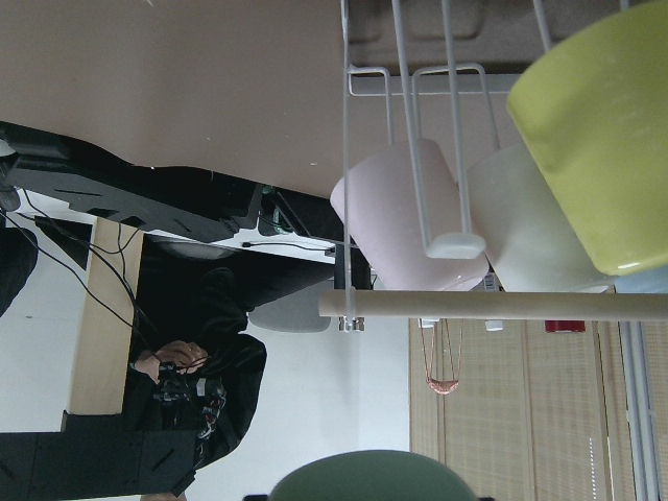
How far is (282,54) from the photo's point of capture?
1.060 ft

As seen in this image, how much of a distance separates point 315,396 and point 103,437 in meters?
1.661

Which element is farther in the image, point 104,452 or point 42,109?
point 104,452

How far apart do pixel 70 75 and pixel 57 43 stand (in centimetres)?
3.7

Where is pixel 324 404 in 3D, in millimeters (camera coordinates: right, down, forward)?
(-54, 779, 2504)

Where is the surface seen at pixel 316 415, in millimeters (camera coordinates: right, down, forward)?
(-91, 833, 2487)

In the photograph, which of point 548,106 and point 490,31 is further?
point 490,31

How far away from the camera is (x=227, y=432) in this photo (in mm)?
1445

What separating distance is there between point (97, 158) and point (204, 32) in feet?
0.801

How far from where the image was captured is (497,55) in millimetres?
316

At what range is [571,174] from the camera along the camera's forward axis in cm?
19.4

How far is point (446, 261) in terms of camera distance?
26.4 cm

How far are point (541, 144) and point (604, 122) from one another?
2.8 cm

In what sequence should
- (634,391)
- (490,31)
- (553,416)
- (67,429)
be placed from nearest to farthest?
(490,31), (67,429), (634,391), (553,416)

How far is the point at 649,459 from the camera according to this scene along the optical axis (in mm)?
1079

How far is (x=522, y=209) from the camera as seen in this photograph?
0.856 ft

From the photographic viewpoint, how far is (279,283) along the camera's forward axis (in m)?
1.423

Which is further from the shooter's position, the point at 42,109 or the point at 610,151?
the point at 42,109

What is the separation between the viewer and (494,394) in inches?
69.65

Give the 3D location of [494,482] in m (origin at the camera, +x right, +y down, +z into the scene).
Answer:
(0.567, 0.815, 1.722)

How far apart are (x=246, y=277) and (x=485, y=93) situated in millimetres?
1164

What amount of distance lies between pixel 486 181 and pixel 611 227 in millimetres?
95

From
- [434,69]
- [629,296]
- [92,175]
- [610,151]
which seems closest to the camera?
[610,151]
